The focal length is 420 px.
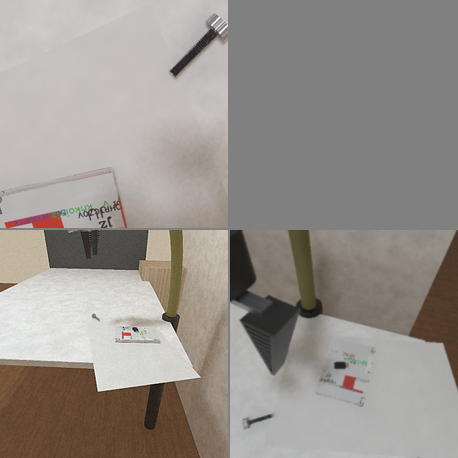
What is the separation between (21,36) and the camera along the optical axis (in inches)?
14.76

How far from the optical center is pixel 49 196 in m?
0.403

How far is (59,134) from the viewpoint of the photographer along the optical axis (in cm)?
40.0

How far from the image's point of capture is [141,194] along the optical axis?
0.419m

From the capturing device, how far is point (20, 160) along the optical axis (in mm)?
406

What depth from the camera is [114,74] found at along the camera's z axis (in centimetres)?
38.5
